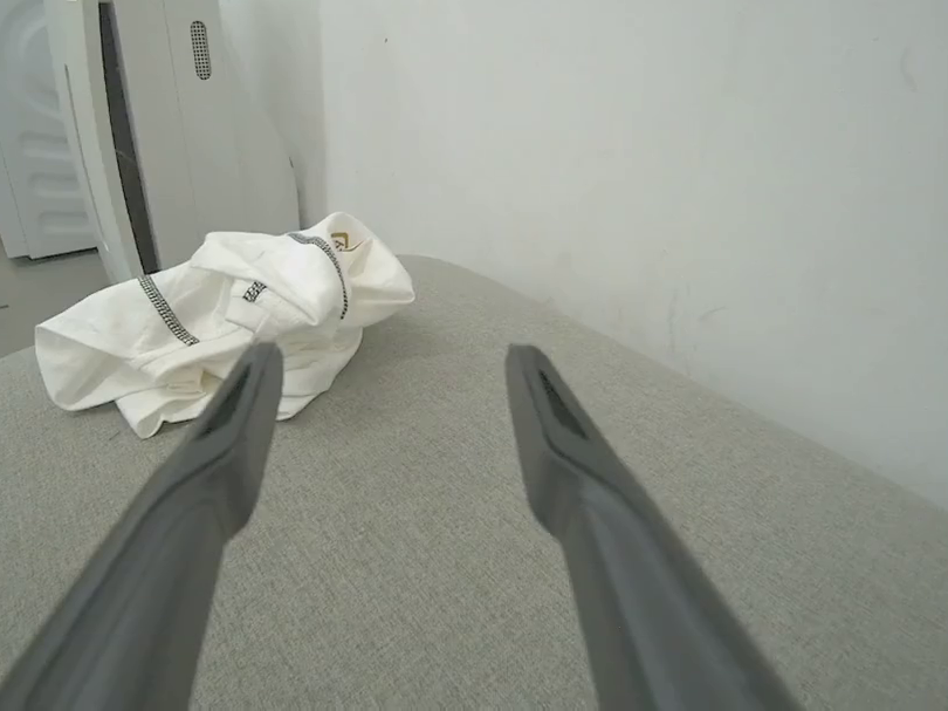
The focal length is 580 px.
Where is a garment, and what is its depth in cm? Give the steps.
Position in the image: (143, 346)
Opposite edges: (37, 360), (414, 299)
Span in pixels = sqrt((414 - 37)^2 + (360 - 299)^2) = 382 px
Real span: about 26.2 cm
Distance = focal length * real span / span in pixels = 580 * 26.2 / 382 = 39.8 cm
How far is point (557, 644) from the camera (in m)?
0.232
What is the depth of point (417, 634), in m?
0.237
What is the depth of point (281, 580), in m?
0.262
